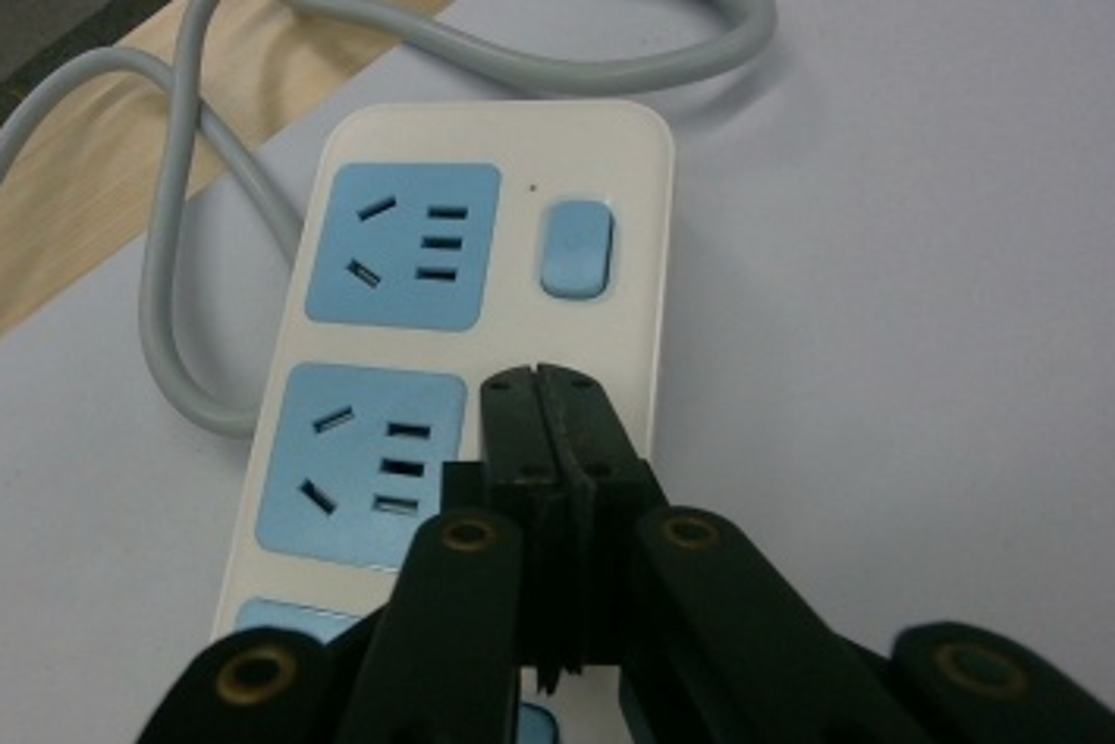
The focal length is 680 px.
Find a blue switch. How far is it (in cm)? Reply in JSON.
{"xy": [579, 249], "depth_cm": 11.9}
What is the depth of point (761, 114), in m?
0.15
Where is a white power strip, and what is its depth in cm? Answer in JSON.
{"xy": [475, 315], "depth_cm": 12.1}
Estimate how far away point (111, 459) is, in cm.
16.4
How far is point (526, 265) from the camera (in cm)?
12.2
